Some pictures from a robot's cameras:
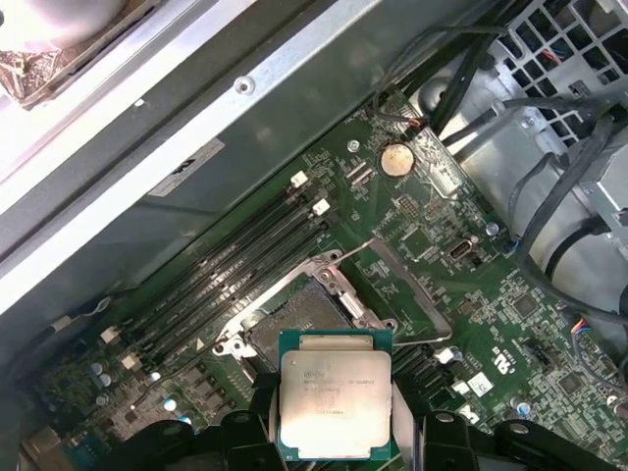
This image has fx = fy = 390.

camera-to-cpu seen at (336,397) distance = 5.7 inches
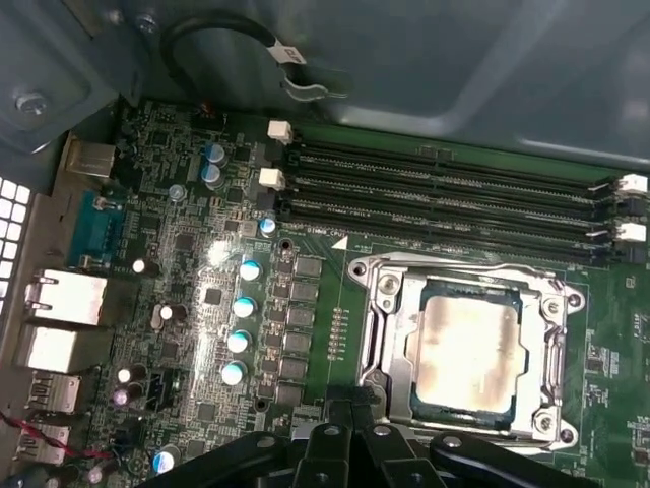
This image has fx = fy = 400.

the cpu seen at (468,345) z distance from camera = 6.4 inches
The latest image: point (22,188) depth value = 5.2 inches
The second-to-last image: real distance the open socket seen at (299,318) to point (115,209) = 6.5 inches
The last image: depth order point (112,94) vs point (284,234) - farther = point (284,234)
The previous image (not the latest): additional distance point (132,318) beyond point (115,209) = 5.9 inches
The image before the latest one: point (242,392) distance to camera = 9.9 inches
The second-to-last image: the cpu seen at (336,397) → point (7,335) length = 5.4 inches
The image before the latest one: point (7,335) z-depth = 6.2 inches
